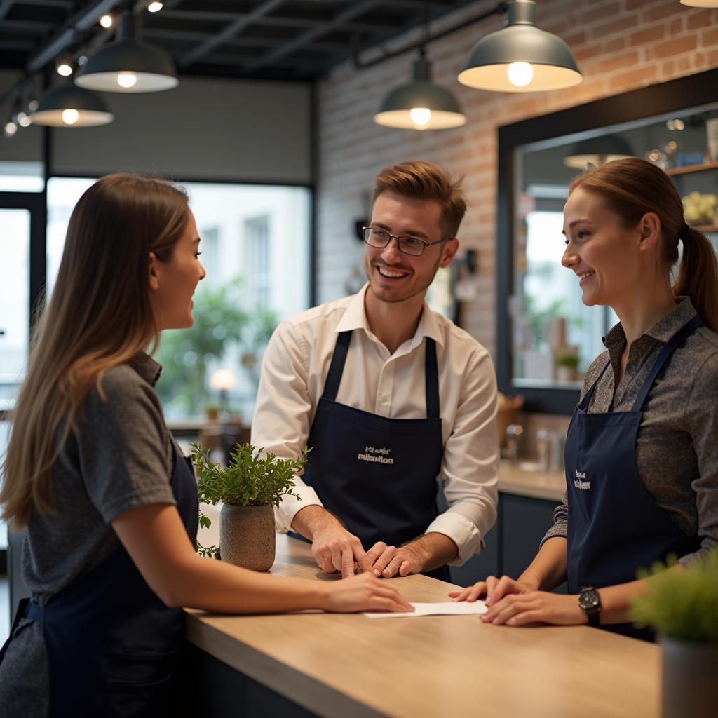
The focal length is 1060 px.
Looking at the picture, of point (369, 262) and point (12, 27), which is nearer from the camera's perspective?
point (369, 262)

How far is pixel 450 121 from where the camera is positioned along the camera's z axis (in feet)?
15.4

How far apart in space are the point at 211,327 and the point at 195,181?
67.2 inches

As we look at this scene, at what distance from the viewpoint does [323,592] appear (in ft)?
6.45

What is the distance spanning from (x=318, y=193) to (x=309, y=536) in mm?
5927

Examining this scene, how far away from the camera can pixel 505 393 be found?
5879mm

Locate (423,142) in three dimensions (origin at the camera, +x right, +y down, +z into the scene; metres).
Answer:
(0.41, -1.36, 6.69)

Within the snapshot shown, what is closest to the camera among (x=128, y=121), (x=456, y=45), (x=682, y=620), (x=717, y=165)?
(x=682, y=620)

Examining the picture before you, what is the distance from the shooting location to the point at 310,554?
261 centimetres

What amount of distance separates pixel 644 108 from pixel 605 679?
378cm

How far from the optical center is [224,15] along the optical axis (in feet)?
21.5

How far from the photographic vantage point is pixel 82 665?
183 cm

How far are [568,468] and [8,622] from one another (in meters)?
4.38

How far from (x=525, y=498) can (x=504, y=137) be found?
2150 millimetres

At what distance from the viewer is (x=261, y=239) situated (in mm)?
9703

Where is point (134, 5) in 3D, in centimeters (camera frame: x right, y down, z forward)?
(-115, -181, 545)

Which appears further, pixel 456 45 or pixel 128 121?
pixel 128 121

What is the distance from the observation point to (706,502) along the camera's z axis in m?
1.88

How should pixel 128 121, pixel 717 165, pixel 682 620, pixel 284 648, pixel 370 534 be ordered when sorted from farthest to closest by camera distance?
pixel 128 121 > pixel 717 165 > pixel 370 534 > pixel 284 648 > pixel 682 620

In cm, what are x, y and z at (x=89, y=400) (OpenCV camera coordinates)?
(-45, 7, 176)

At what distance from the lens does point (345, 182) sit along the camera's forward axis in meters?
7.75

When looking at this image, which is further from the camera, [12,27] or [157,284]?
[12,27]

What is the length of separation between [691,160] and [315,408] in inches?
105
